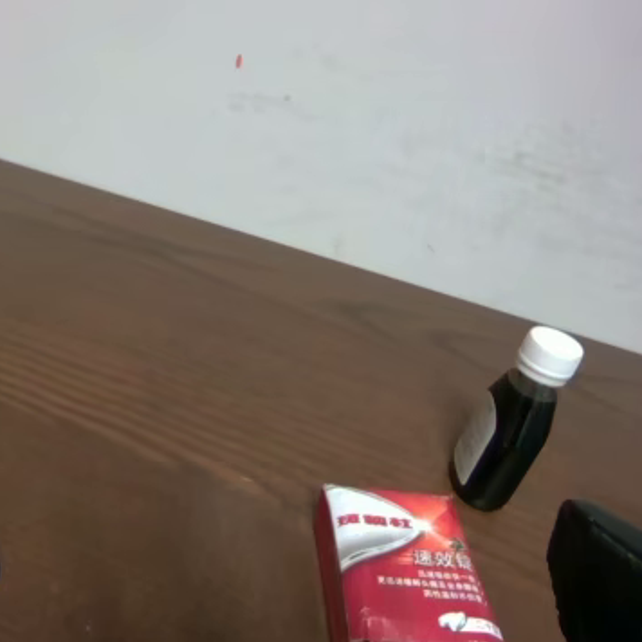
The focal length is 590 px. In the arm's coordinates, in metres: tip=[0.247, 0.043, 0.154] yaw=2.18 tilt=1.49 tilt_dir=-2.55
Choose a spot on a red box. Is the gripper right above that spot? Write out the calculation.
Red box: at (404, 592)
Spot straight below the gripper: below the picture
Offset right in the picture ≈ 0.095 m
Offset up in the picture ≈ 0.090 m
Picture right, in the arm's axes = (cos(yaw), sin(yaw)) = (cos(2.18), sin(2.18)) = (-0.572, 0.820)
Picture up, in the arm's axes = (-sin(yaw), cos(yaw)) = (-0.820, -0.572)
Move = offset right × picture right + offset up × picture up = 0.095 × (-0.572, 0.820) + 0.090 × (-0.820, -0.572) = (-0.128, 0.026) m
Target = tip + move = (0.247, 0.043) + (-0.128, 0.026) = (0.119, 0.069) m
Distance to move = √((-0.128)² + 0.026²) = 0.131 m
Lined up (within 0.02 m)? 0.131 ≥ 0.02, so no
